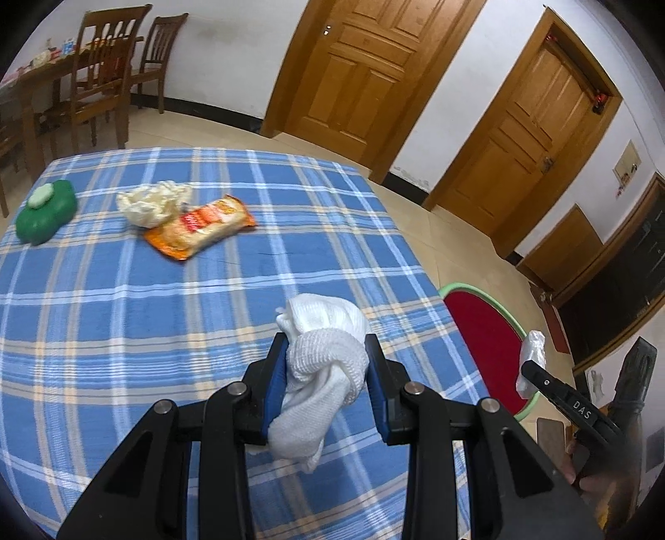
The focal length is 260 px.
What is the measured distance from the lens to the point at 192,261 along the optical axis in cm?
20.4

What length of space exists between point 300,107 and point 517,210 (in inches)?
80.91

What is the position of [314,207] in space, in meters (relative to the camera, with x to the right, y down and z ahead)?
(-0.020, -0.086, 0.316)

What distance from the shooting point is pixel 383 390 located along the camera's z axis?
0.254 feet

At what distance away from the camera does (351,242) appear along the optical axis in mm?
296

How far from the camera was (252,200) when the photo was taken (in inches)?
11.19

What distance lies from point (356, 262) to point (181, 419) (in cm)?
23.8

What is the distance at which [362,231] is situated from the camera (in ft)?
1.057

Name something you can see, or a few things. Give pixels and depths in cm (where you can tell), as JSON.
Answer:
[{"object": "green flower-shaped container", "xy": [46, 213]}, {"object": "crumpled pale wrapper", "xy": [151, 200], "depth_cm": 17.8}, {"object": "dining table", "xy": [50, 72]}, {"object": "knotted white cloth", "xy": [320, 357], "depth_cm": 9.3}, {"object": "orange snack wrapper", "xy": [199, 227], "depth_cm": 20.5}, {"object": "bin", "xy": [481, 327]}]

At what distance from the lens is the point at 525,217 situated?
1.716 metres

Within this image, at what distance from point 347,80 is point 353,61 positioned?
16.6 centimetres

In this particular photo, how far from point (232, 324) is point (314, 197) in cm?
21.1

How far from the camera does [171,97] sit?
1440 mm

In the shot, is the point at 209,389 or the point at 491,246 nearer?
the point at 209,389

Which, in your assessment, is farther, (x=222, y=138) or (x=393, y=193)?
(x=393, y=193)

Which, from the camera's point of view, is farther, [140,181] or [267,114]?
[267,114]

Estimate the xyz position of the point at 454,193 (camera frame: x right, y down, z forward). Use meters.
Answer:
(1.059, -0.694, 1.899)

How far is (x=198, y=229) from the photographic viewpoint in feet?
0.668
